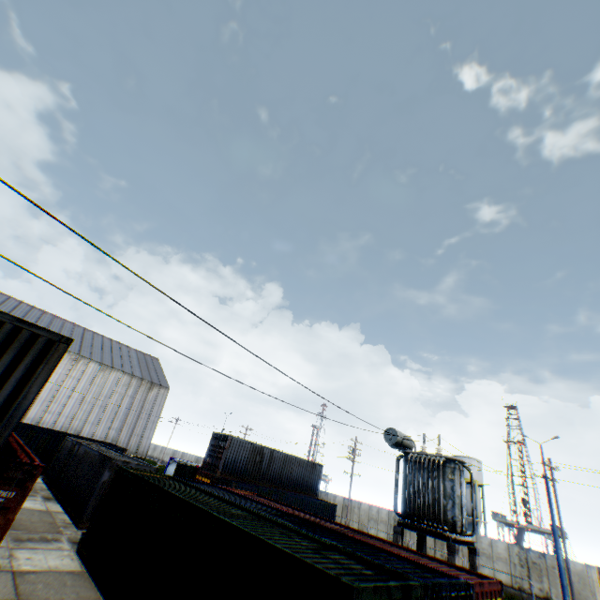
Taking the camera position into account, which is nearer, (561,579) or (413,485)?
(413,485)

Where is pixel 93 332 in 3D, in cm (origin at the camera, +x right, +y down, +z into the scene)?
(-3424, 536, 4969)

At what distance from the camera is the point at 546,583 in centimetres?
2288

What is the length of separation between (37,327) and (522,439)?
10390 cm

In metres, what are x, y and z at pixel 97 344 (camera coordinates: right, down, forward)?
(-30.94, 6.82, 45.94)

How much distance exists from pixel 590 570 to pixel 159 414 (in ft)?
154

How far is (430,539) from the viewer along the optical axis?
29.0 metres

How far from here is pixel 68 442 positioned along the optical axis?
73.6 ft

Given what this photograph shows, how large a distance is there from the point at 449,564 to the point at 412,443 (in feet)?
19.6

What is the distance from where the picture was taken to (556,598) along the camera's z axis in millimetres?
22203

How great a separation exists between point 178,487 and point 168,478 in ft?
9.09

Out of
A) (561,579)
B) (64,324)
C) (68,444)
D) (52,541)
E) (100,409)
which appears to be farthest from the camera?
(64,324)

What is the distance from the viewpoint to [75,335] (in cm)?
4428

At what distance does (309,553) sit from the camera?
6.59 metres

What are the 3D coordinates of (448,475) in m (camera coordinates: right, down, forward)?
(6.35, 7.52, 12.83)

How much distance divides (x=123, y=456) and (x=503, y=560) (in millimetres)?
31276

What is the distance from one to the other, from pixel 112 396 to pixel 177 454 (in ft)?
114

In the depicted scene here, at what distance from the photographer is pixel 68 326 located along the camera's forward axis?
1805 inches

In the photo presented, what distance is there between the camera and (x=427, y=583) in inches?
242

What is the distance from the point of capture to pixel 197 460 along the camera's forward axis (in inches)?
2397

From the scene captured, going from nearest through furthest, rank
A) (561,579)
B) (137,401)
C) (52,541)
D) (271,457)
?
(52,541) < (561,579) < (271,457) < (137,401)

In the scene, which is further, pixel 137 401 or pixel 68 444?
pixel 137 401

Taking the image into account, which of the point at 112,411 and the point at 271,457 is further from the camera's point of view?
the point at 112,411
